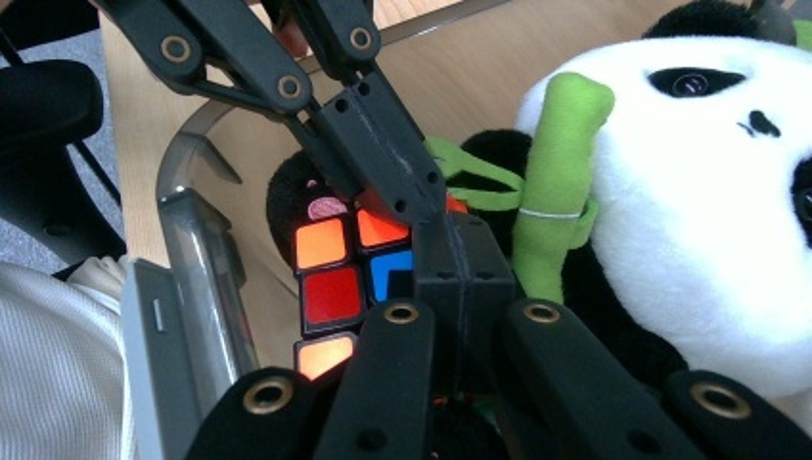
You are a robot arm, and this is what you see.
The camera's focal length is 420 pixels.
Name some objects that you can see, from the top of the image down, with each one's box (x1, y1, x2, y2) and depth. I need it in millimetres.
black office chair: [0, 0, 126, 266]; 350 mm
panda plush toy: [268, 0, 812, 433]; 117 mm
rubik's cube: [293, 209, 414, 380]; 116 mm
white cloth: [0, 259, 138, 460]; 248 mm

